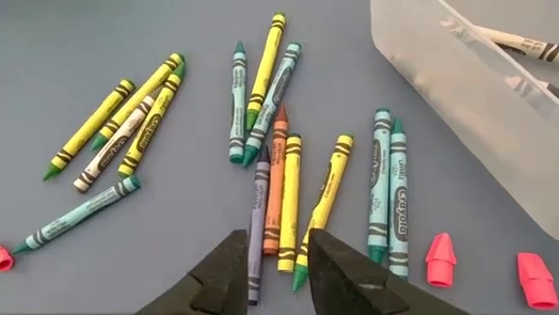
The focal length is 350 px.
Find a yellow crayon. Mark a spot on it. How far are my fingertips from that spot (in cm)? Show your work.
Where the fingertips would meet: at (279, 249), depth ≈ 10.9 cm
Yellow crayon: at (124, 89), depth ≈ 24.7 cm
Forward = object depth - fingertip depth = 24.7 - 10.9 = 13.8 cm
Right of the fingertips ≈ -9.7 cm
Down from the fingertips ≈ -9.0 cm
Straight-line distance = sqrt(forward^2 + right^2 + down^2) = sqrt(13.8^2 + (-9.7)^2 + (-9.0)^2) = 19.1 cm
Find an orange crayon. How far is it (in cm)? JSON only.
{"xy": [271, 236], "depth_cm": 18.5}
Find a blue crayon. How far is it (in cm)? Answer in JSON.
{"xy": [275, 92], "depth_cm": 21.9}
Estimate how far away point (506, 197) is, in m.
0.173
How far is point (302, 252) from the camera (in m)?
0.180
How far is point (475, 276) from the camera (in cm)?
16.3
